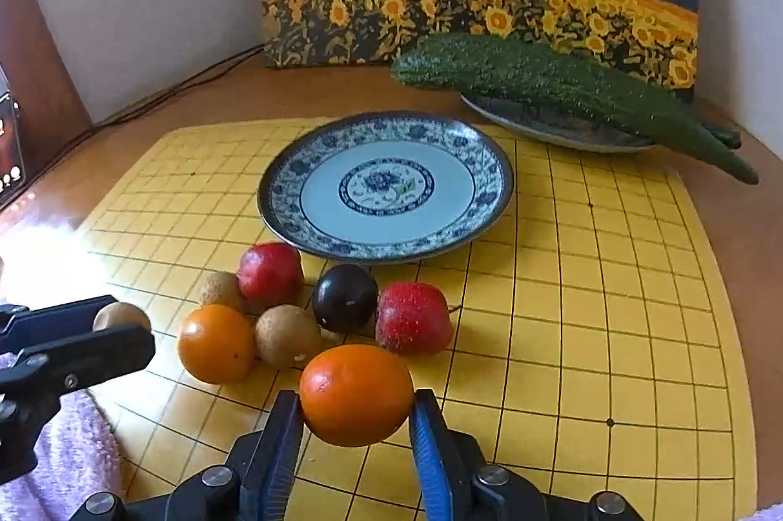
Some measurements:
If the orange located at (355,395) were picked up and set down at the blue-and-white patterned plate located at (477,182), which way would it have moved across the image: left or right?
right
Is the orange located at (355,395) too wide to go between the gripper's fingers at their full opening of 58 mm? Write 1 for yes and 0 for no.
0
Taking the orange located at (355,395) as the reference, is the blue-and-white patterned plate located at (477,182) closer or farther from the camera's point of view?
farther
Judging by the image, which way, down or up, should the orange located at (355,395) go to reach the blue-and-white patterned plate located at (477,182)?
up
